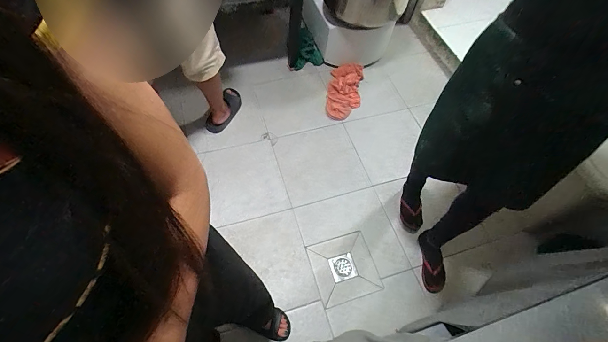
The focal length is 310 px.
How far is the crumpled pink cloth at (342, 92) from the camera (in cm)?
167.9
